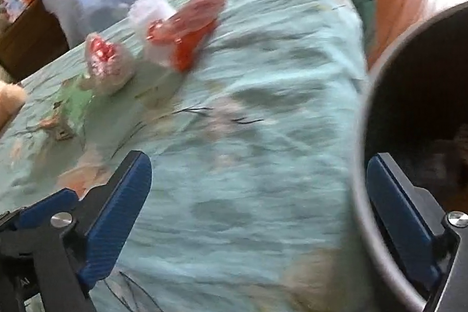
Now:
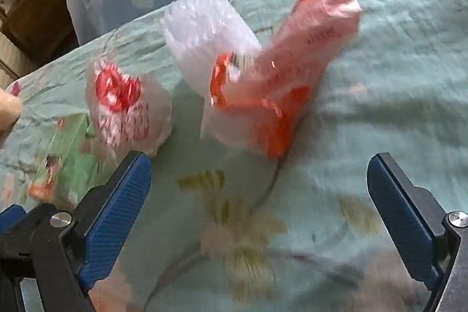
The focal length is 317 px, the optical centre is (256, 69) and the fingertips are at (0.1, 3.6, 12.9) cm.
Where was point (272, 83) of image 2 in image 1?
[177, 29]
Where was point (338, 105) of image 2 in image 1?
[216, 43]
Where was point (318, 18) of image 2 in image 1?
out of view
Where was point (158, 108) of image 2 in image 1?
[127, 60]
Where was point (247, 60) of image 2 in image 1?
[166, 20]
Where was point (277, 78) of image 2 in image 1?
[179, 26]
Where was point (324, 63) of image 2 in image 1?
[206, 20]
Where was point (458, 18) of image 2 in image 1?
out of view
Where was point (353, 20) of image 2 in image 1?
out of view
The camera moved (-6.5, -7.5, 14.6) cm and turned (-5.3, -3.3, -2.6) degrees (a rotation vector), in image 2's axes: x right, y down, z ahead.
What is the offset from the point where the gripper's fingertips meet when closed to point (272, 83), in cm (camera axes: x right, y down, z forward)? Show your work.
Match in image 1: (177, 29)
Lens distortion: small
Corrected for the turn = (177, 29) rotated by (5.3, 3.3, 2.6) degrees = (198, -4)
Parallax in y = -4 - 83 = -87 px
Pixels from centre = -4 - 69 = -73 px
Depth = (focal length * move down - pixels from centre * move ahead) / parallax = (317 * (-7.5) - (-73) * 14.6) / (-87) = (-2377.5 - (-1065.8)) / (-87) = -1311.7 / (-87) = 15.1 cm
Right of the camera = (x - centre x) * depth / focal length = (272 - 256) * 15.1 / 317 = 0.8 cm
Down from the camera = (y - centre y) * depth / focal length = (83 - 69) * 15.1 / 317 = 0.7 cm
Offset = (right, down, depth) - fingertips = (0.8, 0.7, 15.1) - (0.1, 3.6, 12.9) = (0.7, -2.9, 2.2) cm
Between the fingers? no
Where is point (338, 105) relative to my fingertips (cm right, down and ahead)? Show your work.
Match in image 1: (216, 43)
Lens distortion: small
Corrected for the turn = (216, 43) rotated by (5.3, 3.3, 2.6) degrees = (236, 12)
Parallax in x = 236 - 338 = -102 px
Pixels from centre = 236 - 256 = -20 px
Depth = (focal length * move right - pixels from centre * move ahead) / parallax = (317 * (-6.5) - (-20) * 14.6) / (-102) = (-2060.5 - (-292)) / (-102) = -1768.5 / (-102) = 17.3 cm
Right of the camera ≈ 4.6 cm
Down from the camera ≈ 2.1 cm
Offset = (right, down, depth) - fingertips = (4.6, 2.1, 17.3) - (0.1, 3.6, 12.9) = (4.5, -1.5, 4.4) cm
Between the fingers? no
